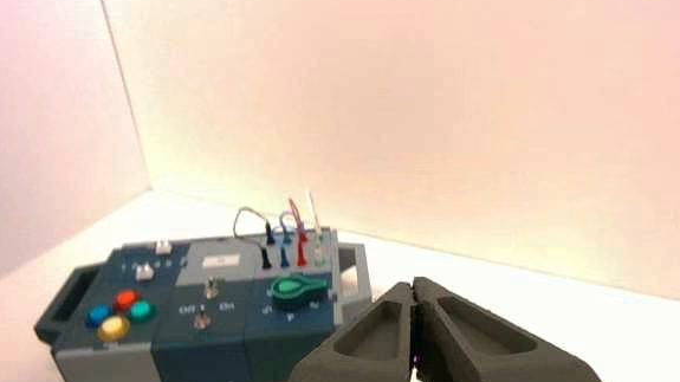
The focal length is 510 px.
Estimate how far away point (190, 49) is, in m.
0.859
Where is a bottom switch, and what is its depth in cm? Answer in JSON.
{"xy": [202, 319], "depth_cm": 57.8}
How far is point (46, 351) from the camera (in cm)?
65.9
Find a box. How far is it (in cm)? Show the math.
Position in the image: (198, 356)
Endpoints: (37, 335), (368, 289)
Apparent span = √((368 - 37)² + (335 - 289)²) = 334 px
True span ≈ 38.6 cm
Distance from the camera = focal length · true span / apparent span = 510 · 38.6 / 334 = 58.9 cm
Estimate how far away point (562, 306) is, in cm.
72.0
